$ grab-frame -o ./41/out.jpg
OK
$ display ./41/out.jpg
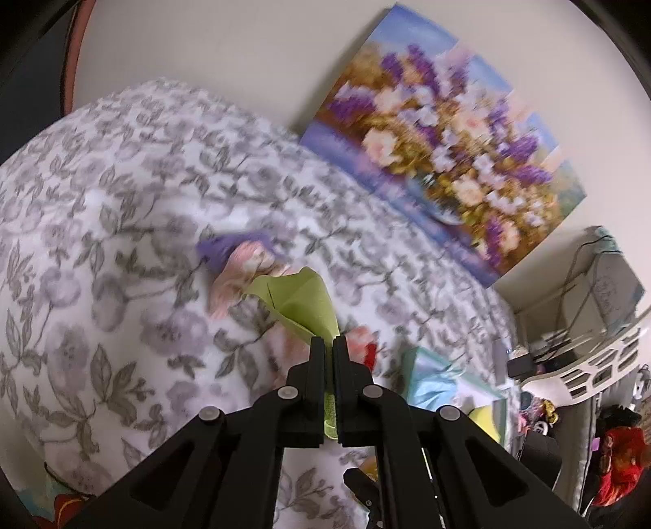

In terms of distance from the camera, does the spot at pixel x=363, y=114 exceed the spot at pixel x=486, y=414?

Yes

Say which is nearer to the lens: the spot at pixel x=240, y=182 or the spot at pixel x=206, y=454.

The spot at pixel x=206, y=454

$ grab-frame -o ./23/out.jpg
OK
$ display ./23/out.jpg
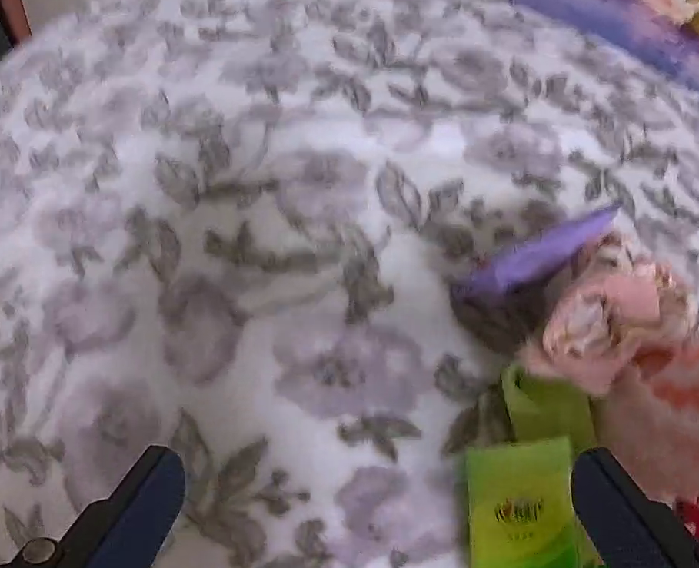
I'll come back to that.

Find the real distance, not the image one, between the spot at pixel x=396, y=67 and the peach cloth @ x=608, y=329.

About 28 centimeters

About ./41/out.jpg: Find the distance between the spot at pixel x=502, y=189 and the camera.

About 40 centimeters

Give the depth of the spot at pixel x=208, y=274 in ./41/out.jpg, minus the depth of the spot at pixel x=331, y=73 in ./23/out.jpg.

-9 centimeters

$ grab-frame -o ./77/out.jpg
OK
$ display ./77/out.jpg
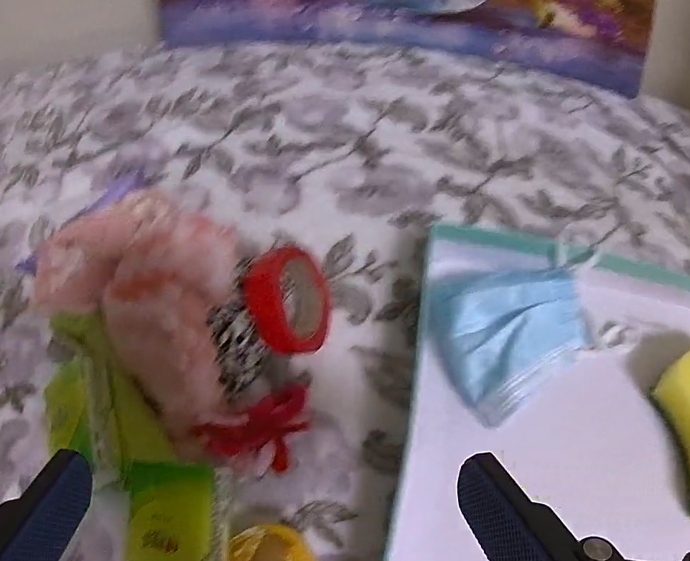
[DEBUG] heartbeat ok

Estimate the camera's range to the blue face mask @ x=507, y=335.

About 20 centimeters

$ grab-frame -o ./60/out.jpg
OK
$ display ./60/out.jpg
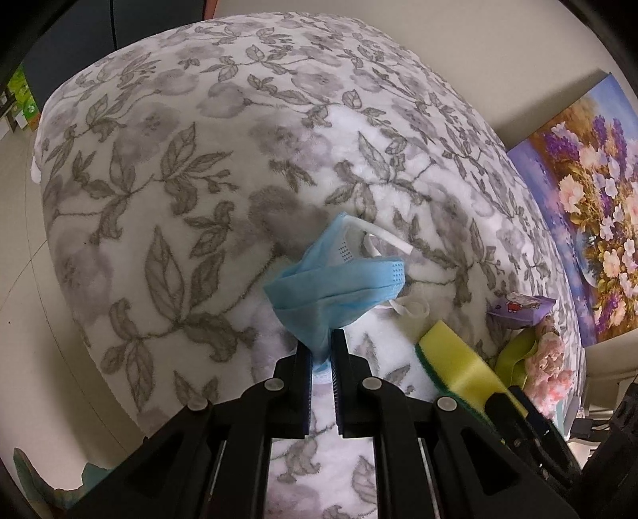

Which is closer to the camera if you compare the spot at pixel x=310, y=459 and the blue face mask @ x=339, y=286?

The blue face mask @ x=339, y=286

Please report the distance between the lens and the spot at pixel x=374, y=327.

About 16 centimeters

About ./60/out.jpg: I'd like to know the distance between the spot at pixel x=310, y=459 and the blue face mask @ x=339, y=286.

About 12 centimeters

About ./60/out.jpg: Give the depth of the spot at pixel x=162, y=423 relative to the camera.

About 11 centimeters

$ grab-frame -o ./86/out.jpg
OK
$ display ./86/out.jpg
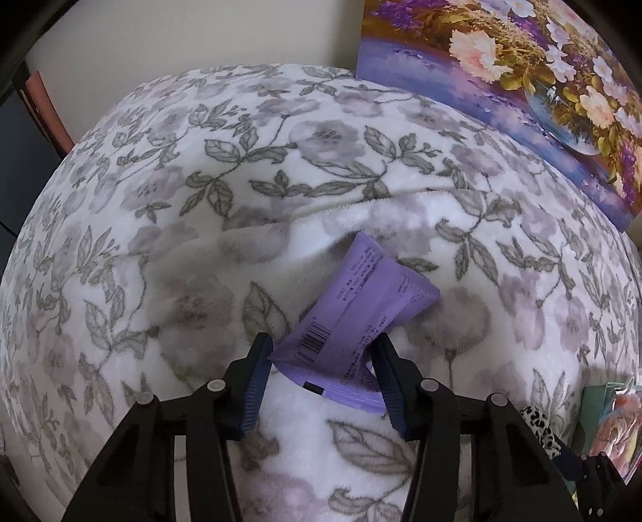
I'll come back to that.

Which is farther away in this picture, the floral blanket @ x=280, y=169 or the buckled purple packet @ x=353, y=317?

The floral blanket

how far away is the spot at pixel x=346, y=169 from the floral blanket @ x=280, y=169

About 5 centimeters

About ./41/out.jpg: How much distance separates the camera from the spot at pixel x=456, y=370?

About 33 centimeters

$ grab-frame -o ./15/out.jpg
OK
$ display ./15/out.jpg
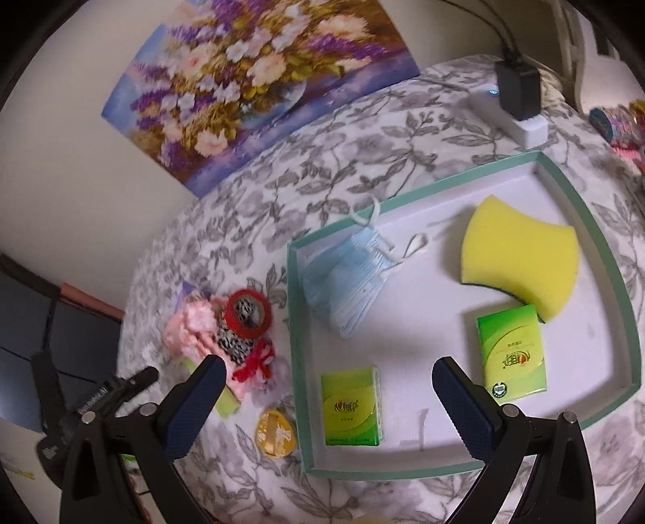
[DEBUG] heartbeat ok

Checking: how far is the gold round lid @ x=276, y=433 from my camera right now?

About 21 centimeters

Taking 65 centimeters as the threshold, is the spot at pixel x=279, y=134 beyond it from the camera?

No

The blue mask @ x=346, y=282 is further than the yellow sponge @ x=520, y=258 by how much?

About 7 centimeters

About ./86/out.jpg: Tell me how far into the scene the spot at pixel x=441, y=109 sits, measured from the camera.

About 23 centimeters

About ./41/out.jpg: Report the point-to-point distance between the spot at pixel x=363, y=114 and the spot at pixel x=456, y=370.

About 48 centimeters

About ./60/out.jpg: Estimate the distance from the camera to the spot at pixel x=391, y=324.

About 17 centimeters

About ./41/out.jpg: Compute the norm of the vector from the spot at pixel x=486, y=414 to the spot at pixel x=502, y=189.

About 44 centimeters

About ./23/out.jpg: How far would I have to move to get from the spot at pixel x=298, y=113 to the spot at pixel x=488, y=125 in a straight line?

About 13 centimeters

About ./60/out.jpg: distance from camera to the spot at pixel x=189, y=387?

About 12 centimeters

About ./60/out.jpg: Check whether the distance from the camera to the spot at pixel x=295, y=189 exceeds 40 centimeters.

No

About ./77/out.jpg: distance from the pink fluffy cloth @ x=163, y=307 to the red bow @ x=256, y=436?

About 7 centimeters

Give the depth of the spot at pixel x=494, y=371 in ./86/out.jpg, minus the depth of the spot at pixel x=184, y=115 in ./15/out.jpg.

-23 centimeters

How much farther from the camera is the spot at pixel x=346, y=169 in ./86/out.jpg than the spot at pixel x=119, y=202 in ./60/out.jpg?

6 centimeters

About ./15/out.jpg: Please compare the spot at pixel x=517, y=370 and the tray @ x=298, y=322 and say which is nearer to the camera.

The spot at pixel x=517, y=370

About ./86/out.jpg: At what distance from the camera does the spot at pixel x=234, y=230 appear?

About 15 centimeters

